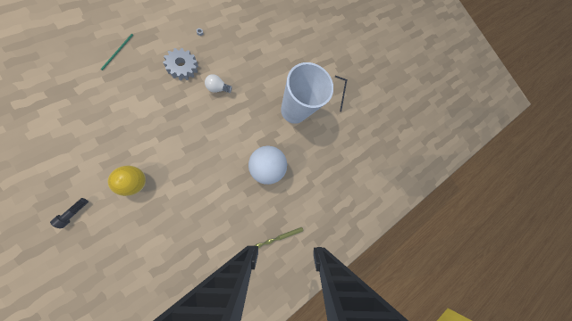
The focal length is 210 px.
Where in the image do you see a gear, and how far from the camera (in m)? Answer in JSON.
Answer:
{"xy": [178, 59], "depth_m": 0.330}

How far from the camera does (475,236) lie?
1337 mm

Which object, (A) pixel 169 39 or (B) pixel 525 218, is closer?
(A) pixel 169 39

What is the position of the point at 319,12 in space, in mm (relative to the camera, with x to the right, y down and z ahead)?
(66, -292, 416)

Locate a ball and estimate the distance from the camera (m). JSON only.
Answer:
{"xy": [267, 165], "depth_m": 0.284}

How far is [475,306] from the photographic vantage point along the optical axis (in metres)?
1.252

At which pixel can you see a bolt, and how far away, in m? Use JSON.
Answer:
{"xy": [68, 214], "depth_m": 0.264}

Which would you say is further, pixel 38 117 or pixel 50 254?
pixel 38 117

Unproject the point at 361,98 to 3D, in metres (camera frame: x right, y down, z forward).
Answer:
(0.143, -0.118, 0.402)

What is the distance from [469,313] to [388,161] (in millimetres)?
1511

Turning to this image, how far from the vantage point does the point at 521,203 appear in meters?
1.467

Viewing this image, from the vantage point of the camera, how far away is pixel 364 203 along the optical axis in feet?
1.202

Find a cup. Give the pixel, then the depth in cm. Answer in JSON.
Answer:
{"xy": [307, 90], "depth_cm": 33.8}

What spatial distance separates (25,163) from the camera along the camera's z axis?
0.274 m

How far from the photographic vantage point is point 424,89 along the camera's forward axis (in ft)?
1.443

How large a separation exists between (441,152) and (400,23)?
0.949 ft

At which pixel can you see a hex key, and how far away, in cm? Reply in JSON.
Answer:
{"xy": [343, 90], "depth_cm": 39.5}

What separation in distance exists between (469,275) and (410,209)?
1.396 meters

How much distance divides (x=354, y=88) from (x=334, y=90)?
4.1cm

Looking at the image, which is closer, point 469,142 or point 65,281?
point 65,281

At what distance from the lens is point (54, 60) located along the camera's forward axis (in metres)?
0.301

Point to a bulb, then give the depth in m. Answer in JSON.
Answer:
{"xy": [216, 84], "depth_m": 0.322}

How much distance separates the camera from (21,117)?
28.1 cm
